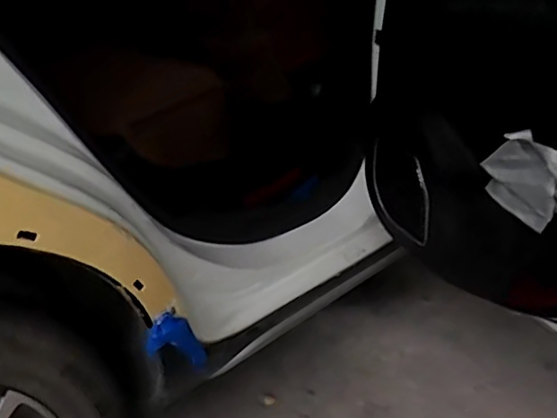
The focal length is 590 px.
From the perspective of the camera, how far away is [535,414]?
3.894 ft

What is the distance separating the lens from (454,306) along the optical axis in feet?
4.596

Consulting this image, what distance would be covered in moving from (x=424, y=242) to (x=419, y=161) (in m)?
0.128

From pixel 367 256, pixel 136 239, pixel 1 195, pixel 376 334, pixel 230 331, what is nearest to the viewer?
pixel 1 195

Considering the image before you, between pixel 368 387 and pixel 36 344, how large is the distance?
78.1 centimetres

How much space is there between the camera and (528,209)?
0.677 meters

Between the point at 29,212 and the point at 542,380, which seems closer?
the point at 29,212

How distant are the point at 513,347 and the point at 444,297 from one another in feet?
0.607

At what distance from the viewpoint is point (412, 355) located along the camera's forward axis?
1.318m

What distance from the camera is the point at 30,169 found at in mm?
558

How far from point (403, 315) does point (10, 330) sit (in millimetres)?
982

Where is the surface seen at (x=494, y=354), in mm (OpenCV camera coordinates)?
(469, 317, 1308)

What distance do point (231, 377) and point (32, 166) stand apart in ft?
2.585

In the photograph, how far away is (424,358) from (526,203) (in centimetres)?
72.3

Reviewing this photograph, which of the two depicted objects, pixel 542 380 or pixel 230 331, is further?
pixel 542 380

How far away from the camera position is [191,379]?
82.7 cm

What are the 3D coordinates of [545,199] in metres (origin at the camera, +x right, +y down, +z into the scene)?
(0.289, -0.010, 0.655)

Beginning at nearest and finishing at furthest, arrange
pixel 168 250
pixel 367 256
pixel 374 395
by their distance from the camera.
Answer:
1. pixel 168 250
2. pixel 367 256
3. pixel 374 395

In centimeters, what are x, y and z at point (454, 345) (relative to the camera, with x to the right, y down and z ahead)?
(39.4, 30.7, 134.7)

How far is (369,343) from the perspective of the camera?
4.414ft

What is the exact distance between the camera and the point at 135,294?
68.7cm

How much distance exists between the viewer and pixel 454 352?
4.378 ft

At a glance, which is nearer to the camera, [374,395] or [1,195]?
[1,195]
